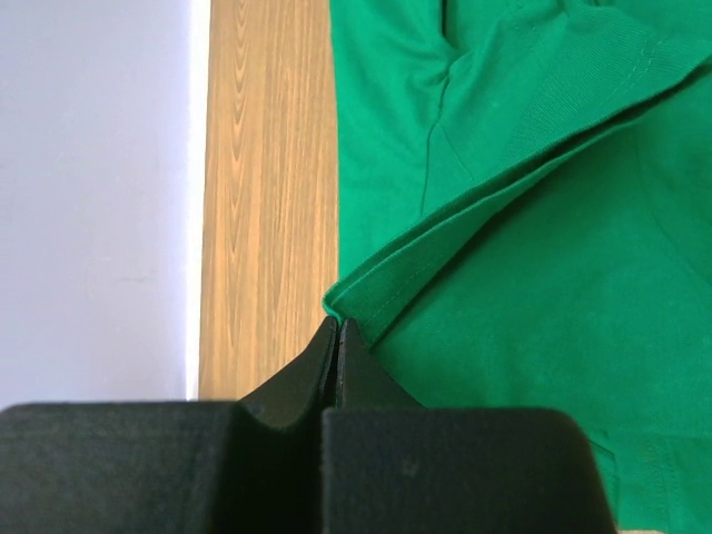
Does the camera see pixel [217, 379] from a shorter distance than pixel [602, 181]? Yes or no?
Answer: No.
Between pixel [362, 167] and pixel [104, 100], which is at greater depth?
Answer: pixel [104, 100]
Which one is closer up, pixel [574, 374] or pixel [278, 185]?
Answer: pixel [574, 374]
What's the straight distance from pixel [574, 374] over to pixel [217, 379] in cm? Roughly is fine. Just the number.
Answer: 38
